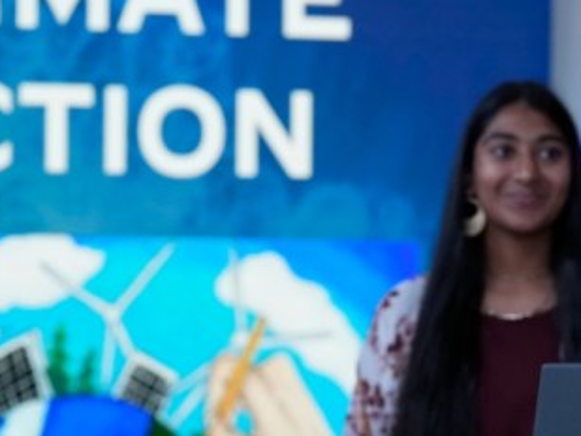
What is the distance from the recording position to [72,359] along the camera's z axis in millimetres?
9800

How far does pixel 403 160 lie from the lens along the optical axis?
10015 millimetres

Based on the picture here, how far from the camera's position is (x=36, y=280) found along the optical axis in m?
9.80

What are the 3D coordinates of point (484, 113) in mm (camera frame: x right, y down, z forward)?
(322, -174, 7590)

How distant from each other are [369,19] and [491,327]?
9.19 feet

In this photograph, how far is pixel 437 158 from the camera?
10035 mm

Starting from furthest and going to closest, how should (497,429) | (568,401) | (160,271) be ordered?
(160,271)
(497,429)
(568,401)

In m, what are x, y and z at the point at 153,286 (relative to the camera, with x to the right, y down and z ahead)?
(-0.30, 0.15, 9.87)

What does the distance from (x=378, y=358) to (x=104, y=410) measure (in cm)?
240

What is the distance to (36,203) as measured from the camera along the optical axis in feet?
32.2

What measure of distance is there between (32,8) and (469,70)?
1.00m

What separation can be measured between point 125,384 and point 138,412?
67 mm

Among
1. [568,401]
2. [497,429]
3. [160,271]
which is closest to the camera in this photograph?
[568,401]

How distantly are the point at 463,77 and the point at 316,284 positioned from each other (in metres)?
0.57

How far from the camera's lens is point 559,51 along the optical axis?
1027 centimetres

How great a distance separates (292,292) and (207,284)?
0.62ft

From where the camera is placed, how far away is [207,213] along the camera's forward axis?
391 inches

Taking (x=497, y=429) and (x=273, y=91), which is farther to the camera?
(x=273, y=91)

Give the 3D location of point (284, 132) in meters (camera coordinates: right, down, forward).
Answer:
(-0.01, -0.19, 9.98)

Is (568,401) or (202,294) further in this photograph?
(202,294)

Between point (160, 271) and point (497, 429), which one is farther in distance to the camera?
point (160, 271)

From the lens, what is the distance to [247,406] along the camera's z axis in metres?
9.91

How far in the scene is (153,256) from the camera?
9873 millimetres
